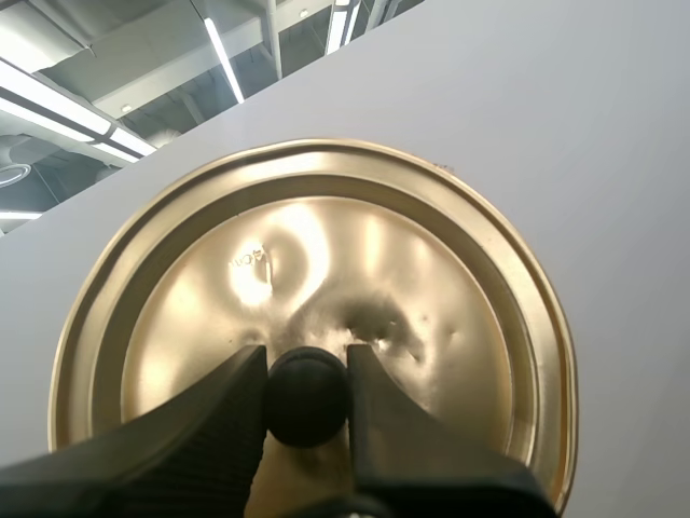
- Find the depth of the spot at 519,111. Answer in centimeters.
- 42.2 centimeters
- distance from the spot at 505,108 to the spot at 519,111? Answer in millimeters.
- 15 millimeters
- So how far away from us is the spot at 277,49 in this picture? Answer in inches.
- 71.5 inches
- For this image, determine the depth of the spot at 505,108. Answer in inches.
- 16.6 inches
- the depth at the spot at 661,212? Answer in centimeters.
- 42.9 centimeters
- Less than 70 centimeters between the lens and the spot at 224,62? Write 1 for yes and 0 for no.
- 0
